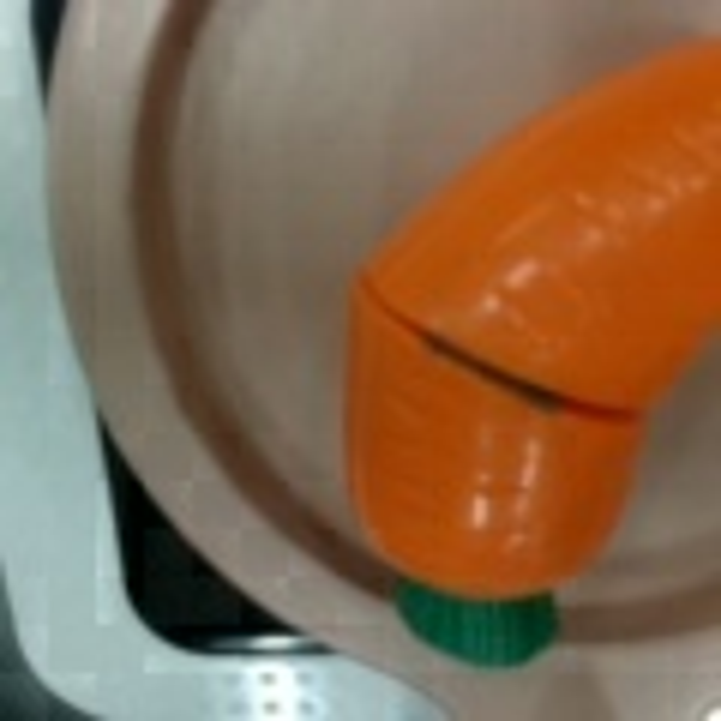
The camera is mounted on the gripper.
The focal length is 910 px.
What's the difference between how far the spot at column 315, row 375 is and how far the spot at column 549, row 567 is from the camera in centimetres? Roughly is fine. Number only.
=> 3
Can you measure the spot at column 315, row 375 to the spot at column 117, row 525 in centimetres? Roughly is fine. Number only.
=> 5
The spot at column 117, row 525 nearer to the lens than the green stem at column 477, row 627? Yes or no?
=> No.
If I'm looking through this camera, how far away is the pink round plate at column 225, row 195 in centimetres? Roughly is fine. Number only.
=> 12
Depth to the spot at column 537, row 651, please. In centimetres, please. Roughly is fine. Number only.
=> 11
Which of the spot at column 531, row 483 or the spot at column 321, row 225 is the shorter distance from the camera?
=> spot at column 531, row 483
what depth is the spot at column 195, row 177 at
In centimetres, please. Roughly is fine. Number only.
=> 12
